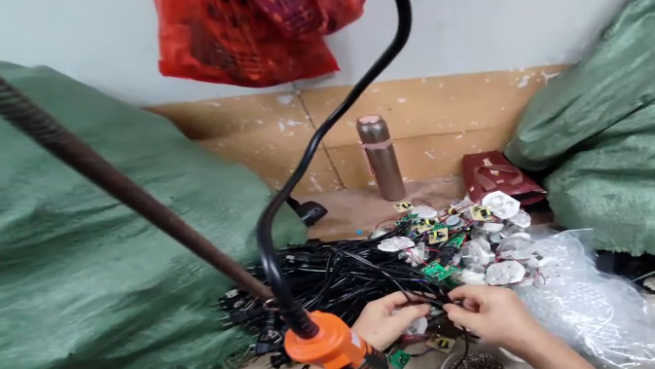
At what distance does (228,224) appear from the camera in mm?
561

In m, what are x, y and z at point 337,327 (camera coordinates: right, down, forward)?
(0.002, 0.105, 0.165)

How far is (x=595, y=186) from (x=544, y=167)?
182 millimetres

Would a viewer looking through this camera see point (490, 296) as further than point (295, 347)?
Yes

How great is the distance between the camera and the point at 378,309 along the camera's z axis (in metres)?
0.355

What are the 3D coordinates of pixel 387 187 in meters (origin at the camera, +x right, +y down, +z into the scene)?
(0.149, 0.004, 0.814)

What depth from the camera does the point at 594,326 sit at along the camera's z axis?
284 mm

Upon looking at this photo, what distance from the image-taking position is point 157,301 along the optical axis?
486mm

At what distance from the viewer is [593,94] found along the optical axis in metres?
0.475

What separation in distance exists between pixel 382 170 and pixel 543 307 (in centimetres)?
54.0

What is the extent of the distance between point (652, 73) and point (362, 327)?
632 mm

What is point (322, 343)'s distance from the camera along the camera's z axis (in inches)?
6.34

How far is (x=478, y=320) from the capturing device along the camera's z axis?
0.279m

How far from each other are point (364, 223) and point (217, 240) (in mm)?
354

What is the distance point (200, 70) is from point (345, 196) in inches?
17.33

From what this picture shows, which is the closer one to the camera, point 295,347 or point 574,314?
point 295,347

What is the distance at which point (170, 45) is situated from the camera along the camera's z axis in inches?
24.22

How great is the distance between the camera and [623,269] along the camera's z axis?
406 millimetres

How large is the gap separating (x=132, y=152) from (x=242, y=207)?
0.503ft

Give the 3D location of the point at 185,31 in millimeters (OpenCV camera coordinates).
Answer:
(-171, -263, 607)
